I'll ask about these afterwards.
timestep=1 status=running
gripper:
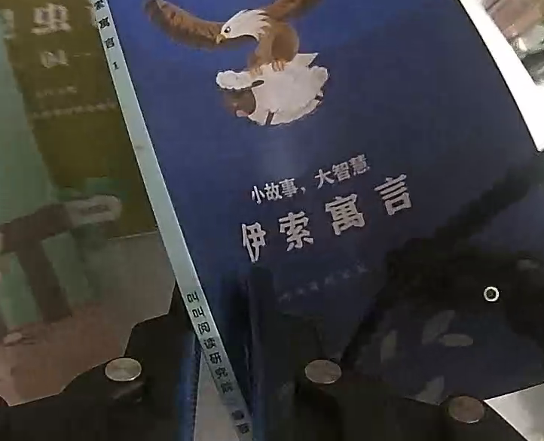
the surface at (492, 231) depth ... 141 mm
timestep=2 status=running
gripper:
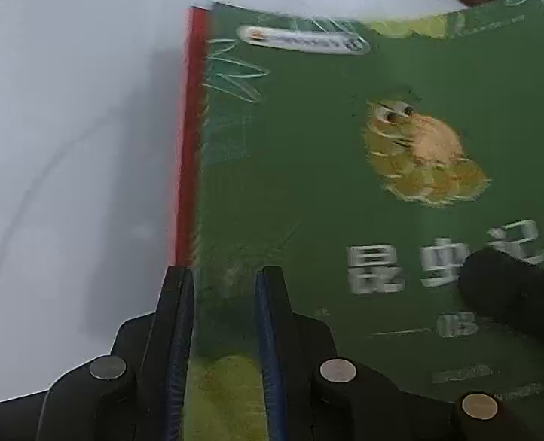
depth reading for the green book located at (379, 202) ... 156 mm
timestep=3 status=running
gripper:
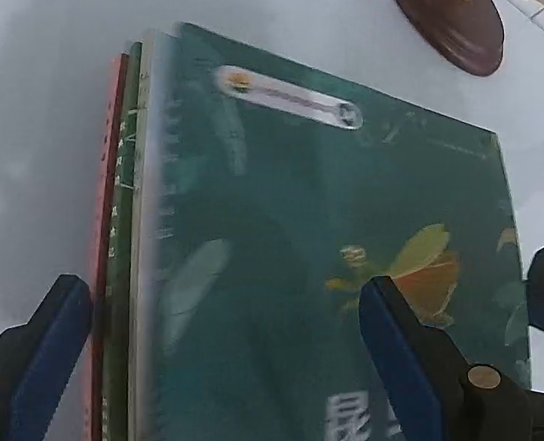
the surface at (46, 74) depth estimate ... 164 mm
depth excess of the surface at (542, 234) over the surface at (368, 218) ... 159 mm
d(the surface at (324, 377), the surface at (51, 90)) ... 146 mm
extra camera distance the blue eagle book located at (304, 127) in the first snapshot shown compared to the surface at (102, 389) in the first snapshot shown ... 88 mm
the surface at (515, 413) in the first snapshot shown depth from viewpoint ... 219 mm
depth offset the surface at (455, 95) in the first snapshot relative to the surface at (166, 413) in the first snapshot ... 78 mm
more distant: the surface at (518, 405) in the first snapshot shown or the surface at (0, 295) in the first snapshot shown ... the surface at (518, 405) in the first snapshot shown
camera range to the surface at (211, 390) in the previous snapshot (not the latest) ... 123 mm
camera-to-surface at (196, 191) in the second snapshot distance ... 146 mm
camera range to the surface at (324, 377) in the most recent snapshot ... 131 mm
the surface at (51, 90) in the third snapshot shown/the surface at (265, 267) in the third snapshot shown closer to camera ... the surface at (265, 267) in the third snapshot shown
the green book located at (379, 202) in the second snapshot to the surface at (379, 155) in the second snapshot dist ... 19 mm
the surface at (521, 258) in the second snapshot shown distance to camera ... 137 mm
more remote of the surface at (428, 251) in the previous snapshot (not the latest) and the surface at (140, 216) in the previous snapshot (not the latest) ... the surface at (140, 216) in the previous snapshot (not the latest)
